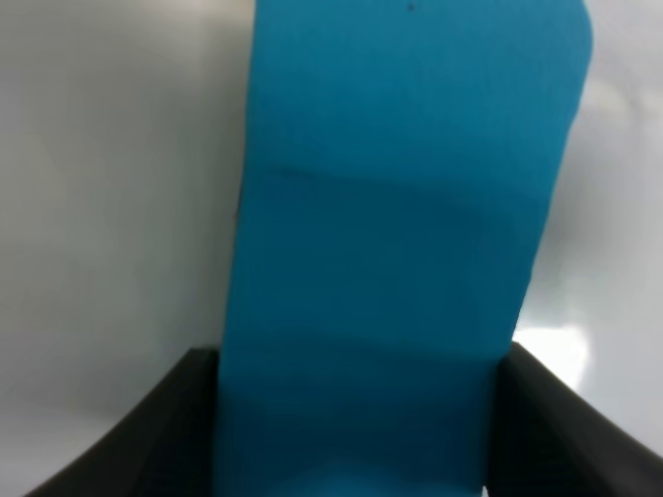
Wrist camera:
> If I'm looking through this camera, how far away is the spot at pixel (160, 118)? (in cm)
Around 11.1 centimetres.
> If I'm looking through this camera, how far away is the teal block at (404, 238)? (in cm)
Around 10.4 centimetres.
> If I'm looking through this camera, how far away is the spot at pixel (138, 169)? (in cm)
Around 11.2 centimetres.
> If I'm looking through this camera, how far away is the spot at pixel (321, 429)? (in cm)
Around 11.2 centimetres.
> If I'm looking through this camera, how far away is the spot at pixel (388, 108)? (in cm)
Around 9.8 centimetres.
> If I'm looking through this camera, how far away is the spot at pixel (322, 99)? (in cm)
Around 9.6 centimetres.
